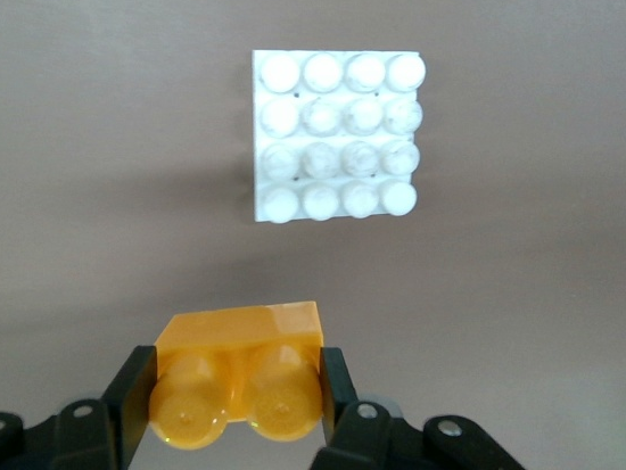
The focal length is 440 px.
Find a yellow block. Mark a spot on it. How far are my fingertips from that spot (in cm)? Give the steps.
Where the fingertips would meet: at (237, 368), depth ≈ 16.4 cm
Yellow block: at (245, 362), depth ≈ 15.0 cm
Ahead = object depth - fingertip depth = 15.0 - 16.4 = -1.4 cm
Right of the fingertips ≈ 0.3 cm
Down from the fingertips ≈ -0.7 cm
Straight-line distance = sqrt(ahead^2 + right^2 + down^2) = sqrt((-1.4)^2 + 0.3^2 + (-0.7)^2) = 1.6 cm
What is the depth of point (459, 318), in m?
0.411
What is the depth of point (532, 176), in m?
0.388
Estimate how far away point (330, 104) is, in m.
0.322
